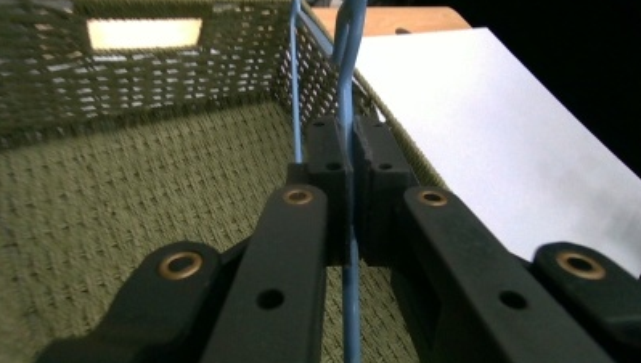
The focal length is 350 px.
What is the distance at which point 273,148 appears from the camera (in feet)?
1.158

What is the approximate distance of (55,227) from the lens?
244mm

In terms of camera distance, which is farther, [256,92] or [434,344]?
[256,92]

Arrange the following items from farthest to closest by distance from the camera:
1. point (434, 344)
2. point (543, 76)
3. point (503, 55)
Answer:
point (543, 76) → point (503, 55) → point (434, 344)

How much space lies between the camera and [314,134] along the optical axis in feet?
0.369

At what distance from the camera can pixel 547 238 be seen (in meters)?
0.442

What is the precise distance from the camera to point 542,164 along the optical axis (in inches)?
21.15

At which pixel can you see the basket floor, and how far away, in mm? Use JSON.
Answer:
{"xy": [103, 209], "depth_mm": 262}

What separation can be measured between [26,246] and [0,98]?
0.354 ft

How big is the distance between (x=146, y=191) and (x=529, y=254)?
1.375 ft

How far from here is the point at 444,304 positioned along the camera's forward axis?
0.061m

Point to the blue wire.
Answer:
[346, 106]

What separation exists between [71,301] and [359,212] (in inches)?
8.85

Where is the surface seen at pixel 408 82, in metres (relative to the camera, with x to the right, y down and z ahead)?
(0.133, -0.148, 0.520)

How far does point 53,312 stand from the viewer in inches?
8.63

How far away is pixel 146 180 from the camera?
0.286 m

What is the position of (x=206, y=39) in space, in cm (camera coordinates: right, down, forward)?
(-9.8, -12.2, 29.9)

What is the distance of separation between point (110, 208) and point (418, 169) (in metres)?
0.232

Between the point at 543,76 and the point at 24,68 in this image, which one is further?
the point at 543,76
